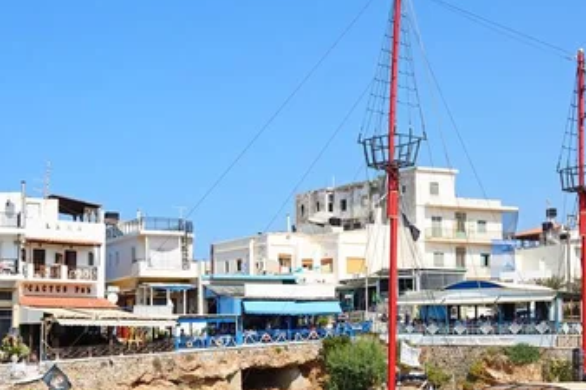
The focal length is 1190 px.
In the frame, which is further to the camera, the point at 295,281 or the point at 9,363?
the point at 295,281

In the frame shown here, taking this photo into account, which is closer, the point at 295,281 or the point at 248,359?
the point at 248,359

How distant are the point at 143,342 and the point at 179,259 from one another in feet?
37.6

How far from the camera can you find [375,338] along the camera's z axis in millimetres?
57663

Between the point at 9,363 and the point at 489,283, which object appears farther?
the point at 489,283

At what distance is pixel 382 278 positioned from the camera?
7239cm

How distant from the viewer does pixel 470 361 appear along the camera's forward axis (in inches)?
2274

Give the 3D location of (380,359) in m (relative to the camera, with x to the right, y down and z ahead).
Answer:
(4.13, 7.78, 55.83)

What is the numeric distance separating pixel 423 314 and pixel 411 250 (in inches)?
383

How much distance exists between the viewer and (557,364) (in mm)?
56652

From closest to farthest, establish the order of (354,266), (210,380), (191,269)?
(210,380) → (191,269) → (354,266)

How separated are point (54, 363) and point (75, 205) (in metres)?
17.2

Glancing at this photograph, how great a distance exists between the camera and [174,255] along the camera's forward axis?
67515 mm

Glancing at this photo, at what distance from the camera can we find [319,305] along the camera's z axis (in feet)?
206

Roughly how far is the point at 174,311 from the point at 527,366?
21075 millimetres

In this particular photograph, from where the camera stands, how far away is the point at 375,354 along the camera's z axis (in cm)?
5580

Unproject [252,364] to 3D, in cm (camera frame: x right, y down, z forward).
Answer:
(-195, 813, 5692)

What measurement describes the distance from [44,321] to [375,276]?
23.8 metres

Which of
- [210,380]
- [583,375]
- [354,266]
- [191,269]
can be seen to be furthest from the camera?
[354,266]

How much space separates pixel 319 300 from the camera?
63466 millimetres

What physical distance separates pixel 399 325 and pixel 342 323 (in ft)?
10.3

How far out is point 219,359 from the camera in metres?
56.1

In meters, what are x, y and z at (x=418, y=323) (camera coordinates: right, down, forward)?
(6.67, 6.81, 62.72)
